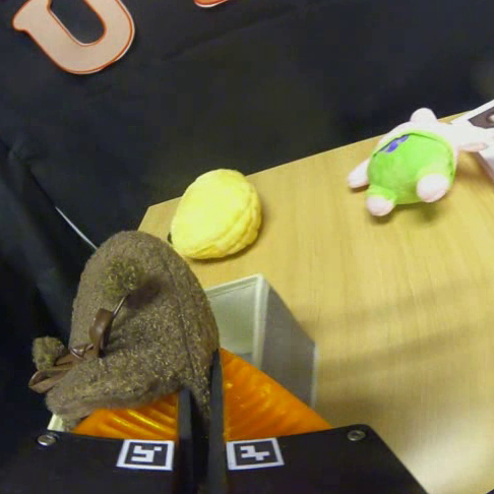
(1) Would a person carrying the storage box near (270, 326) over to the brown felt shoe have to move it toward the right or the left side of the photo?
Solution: left
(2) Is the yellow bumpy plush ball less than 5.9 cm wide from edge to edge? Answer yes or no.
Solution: no
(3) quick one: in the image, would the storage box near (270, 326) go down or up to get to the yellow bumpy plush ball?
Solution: up
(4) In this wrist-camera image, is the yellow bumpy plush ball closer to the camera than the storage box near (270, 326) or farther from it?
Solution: farther
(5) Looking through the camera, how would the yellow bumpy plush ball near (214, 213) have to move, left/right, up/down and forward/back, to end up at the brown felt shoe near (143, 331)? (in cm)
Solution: 4.2 cm left; 5.3 cm down; 37.3 cm back
